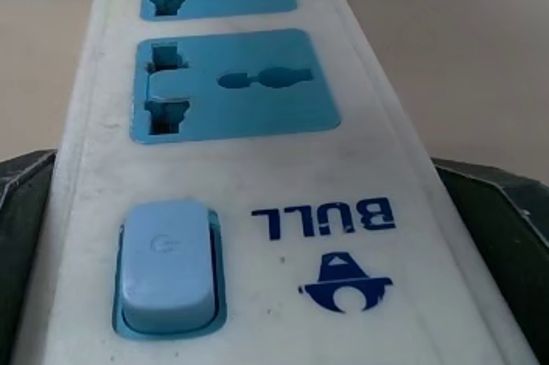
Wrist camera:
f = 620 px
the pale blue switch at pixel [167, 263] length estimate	1.6 cm.
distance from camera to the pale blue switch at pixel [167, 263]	7.1 cm.
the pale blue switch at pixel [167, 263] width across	1.1 cm.
